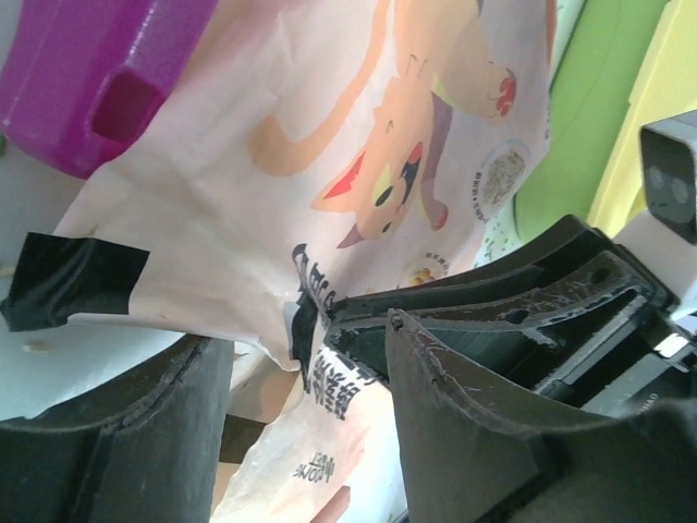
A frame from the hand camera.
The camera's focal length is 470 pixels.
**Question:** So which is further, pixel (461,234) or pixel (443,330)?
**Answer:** Pixel (461,234).

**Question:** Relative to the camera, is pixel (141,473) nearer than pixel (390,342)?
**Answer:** Yes.

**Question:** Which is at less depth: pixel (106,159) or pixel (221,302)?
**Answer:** Pixel (106,159).

